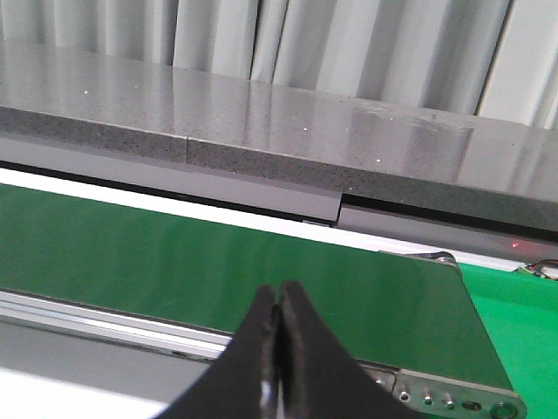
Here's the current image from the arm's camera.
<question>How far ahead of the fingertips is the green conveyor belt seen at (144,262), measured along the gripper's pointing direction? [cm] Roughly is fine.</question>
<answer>About 21 centimeters along the axis.</answer>
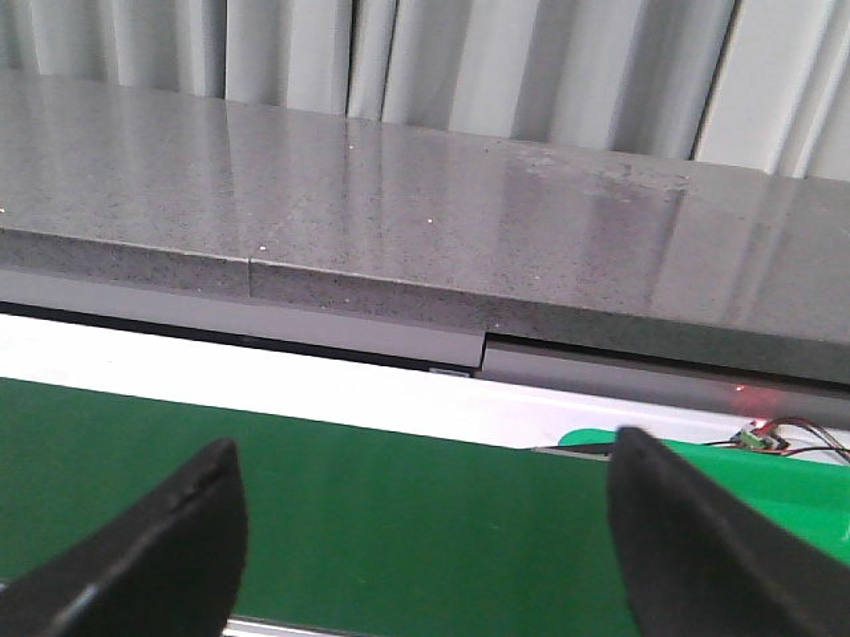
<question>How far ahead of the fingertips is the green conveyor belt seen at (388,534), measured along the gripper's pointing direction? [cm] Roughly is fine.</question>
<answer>About 20 centimeters along the axis.</answer>
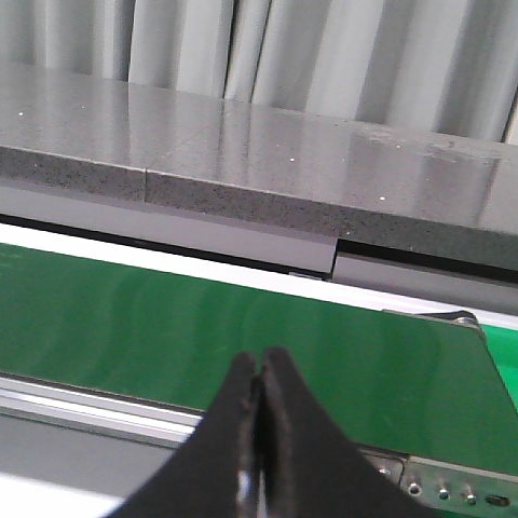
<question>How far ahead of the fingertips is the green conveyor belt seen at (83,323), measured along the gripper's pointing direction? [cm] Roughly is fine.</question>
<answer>About 21 centimeters along the axis.</answer>
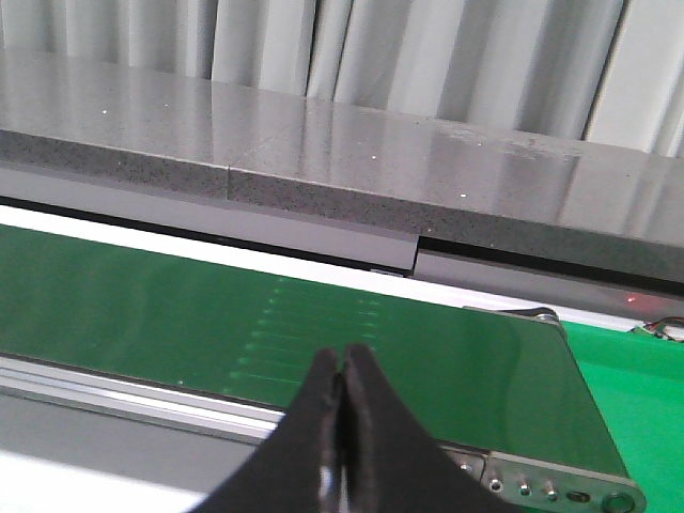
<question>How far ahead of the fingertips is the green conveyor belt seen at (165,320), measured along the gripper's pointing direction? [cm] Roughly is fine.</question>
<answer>About 21 centimeters along the axis.</answer>
